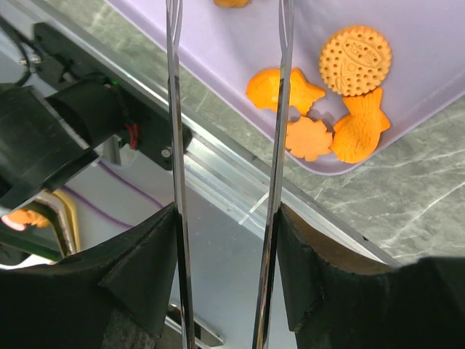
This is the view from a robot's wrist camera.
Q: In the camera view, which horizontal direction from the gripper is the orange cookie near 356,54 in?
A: Right
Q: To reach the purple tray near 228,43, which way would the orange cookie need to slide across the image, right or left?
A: Left
